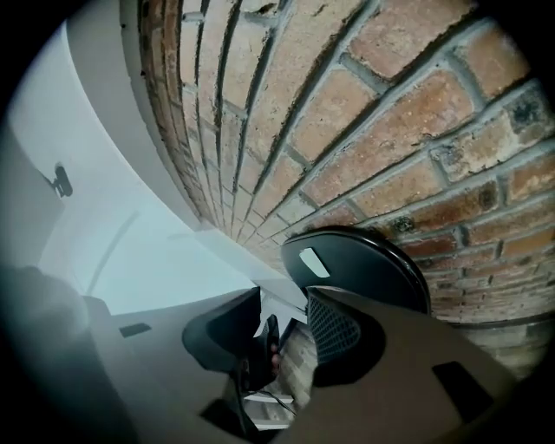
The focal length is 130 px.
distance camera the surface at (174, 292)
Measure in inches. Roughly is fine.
35 in

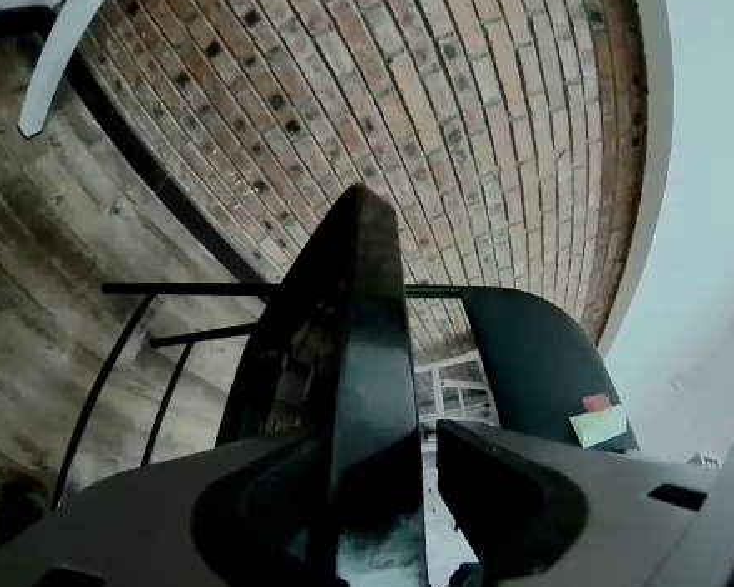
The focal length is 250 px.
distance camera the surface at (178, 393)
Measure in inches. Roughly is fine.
22 in

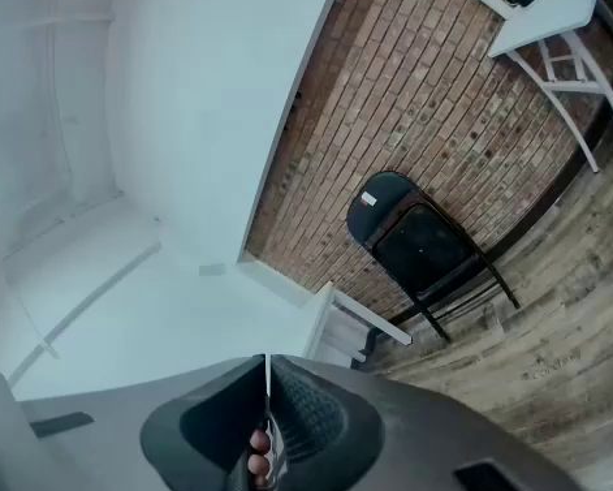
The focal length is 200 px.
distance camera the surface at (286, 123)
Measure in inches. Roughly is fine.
38 in

